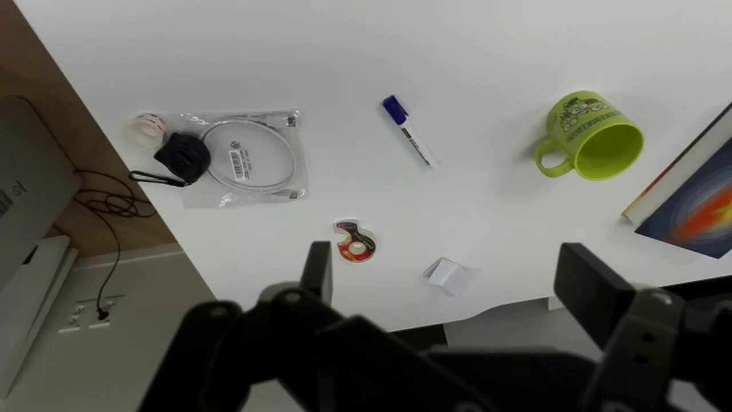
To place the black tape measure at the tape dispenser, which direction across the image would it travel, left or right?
right

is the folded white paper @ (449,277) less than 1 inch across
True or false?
false

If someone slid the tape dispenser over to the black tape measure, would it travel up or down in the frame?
up

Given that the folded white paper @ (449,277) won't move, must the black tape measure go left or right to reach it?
right

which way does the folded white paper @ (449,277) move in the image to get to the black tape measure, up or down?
up

